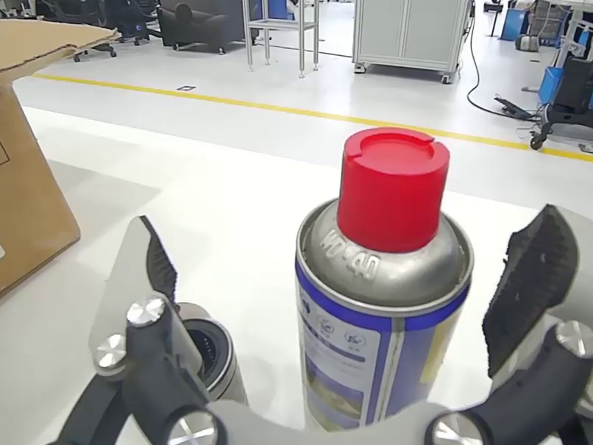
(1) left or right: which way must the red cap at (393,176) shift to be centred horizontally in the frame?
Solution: Left.
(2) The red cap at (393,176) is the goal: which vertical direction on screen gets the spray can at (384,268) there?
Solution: Up.
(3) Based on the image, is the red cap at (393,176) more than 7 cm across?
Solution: No.
